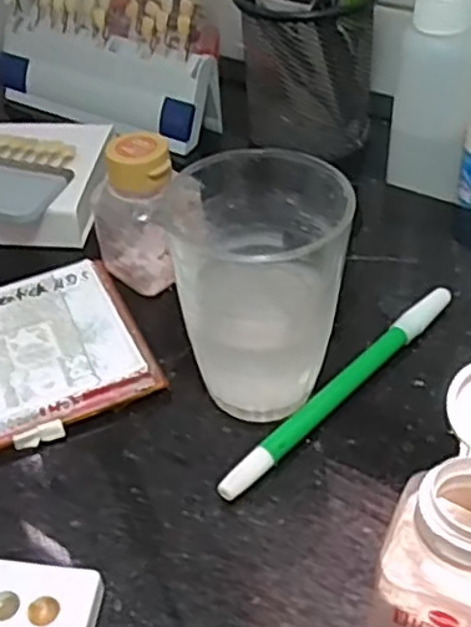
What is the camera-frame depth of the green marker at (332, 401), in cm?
31.0
